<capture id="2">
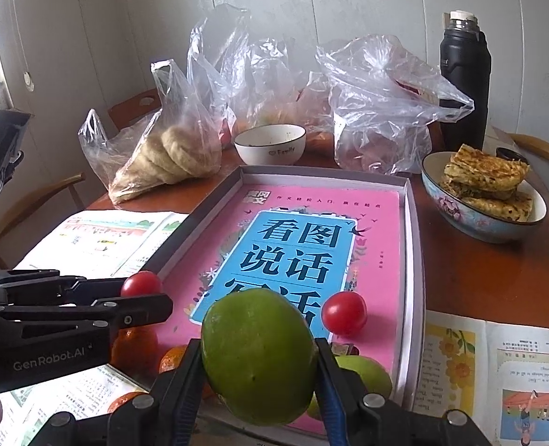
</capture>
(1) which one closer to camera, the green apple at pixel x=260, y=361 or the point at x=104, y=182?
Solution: the green apple at pixel x=260, y=361
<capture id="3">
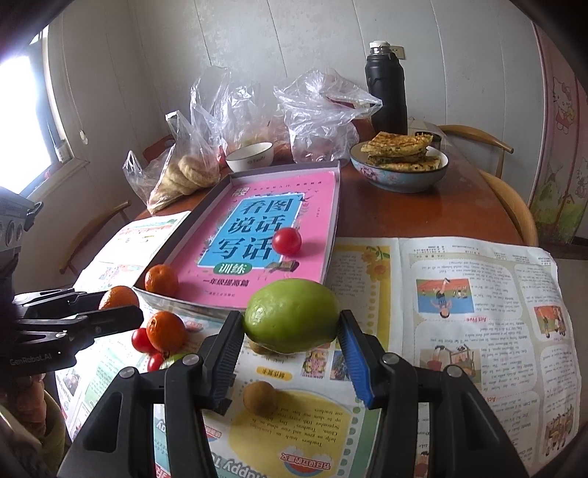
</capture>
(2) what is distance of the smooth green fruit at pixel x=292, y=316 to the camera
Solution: about 10.0 cm
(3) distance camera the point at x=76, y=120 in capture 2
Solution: about 94.7 cm
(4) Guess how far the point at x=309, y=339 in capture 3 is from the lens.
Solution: about 10.0 cm
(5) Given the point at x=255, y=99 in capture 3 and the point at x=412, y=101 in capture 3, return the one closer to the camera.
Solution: the point at x=255, y=99 in capture 3
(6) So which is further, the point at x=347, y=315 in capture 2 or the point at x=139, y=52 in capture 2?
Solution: the point at x=139, y=52 in capture 2
